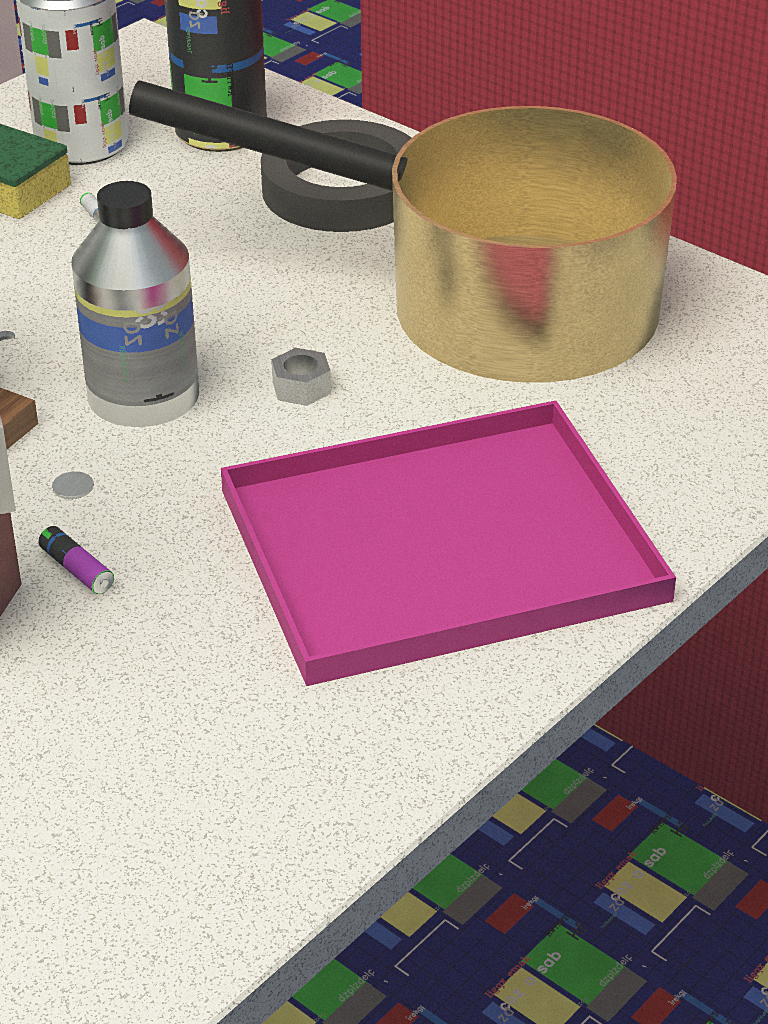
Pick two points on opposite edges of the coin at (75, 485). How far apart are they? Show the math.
Real size ≈ 2.3 cm
Edge pixels: (52, 485), (93, 485)
Size in the image = 93 - 52 = 41 px
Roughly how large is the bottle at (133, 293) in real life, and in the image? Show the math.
Real size ≈ 14.3 cm
Edge pixels: (121, 181), (149, 425)
Size in the image = √((149 - 121)² + (425 - 181)²) = 246 px
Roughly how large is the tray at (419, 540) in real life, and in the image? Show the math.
Real size ≈ 20.2 cm
Edge pixels: (260, 577), (619, 495)
Size in the image = √((619 - 260)² + (577 - 495)²) = 368 px
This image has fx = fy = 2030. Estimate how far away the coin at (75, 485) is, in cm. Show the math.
Depth = focal length · real size / size in the image = 2030 · 2.3 / 41 = 113.9 cm
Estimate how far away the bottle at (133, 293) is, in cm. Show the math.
Depth = focal length · real size / size in the image = 2030 · 14.3 / 246 = 118.0 cm
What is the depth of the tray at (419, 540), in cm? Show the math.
Depth = focal length · real size / size in the image = 2030 · 20.2 / 368 = 111.4 cm
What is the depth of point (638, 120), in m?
1.663
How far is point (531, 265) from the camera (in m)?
1.155
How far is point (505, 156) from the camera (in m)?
1.296
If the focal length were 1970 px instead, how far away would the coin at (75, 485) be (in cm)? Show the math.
Depth = focal length · real size / size in the image = 1970 · 2.3 / 41 = 110.5 cm
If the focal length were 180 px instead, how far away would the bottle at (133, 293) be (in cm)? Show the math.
Depth = focal length · real size / size in the image = 180 · 14.3 / 246 = 10.5 cm
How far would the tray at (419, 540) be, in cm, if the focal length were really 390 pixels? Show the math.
Depth = focal length · real size / size in the image = 390 · 20.2 / 368 = 21.4 cm
